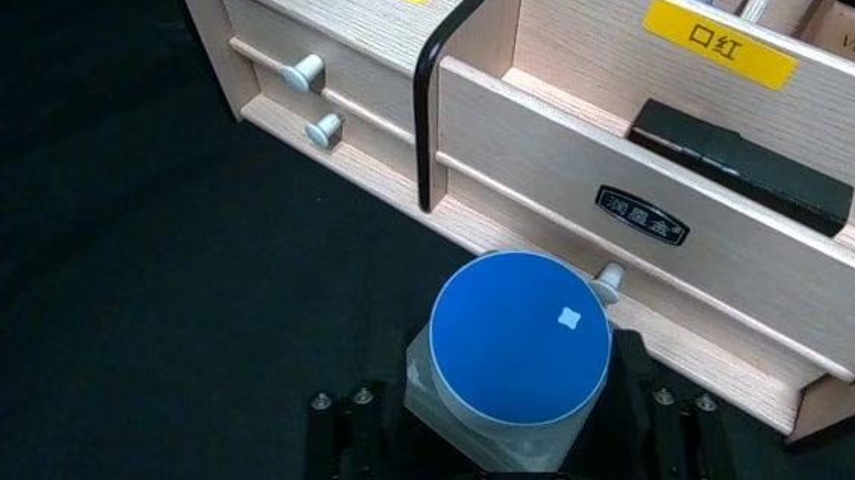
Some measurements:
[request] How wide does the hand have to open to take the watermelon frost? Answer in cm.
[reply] About 5.3 cm
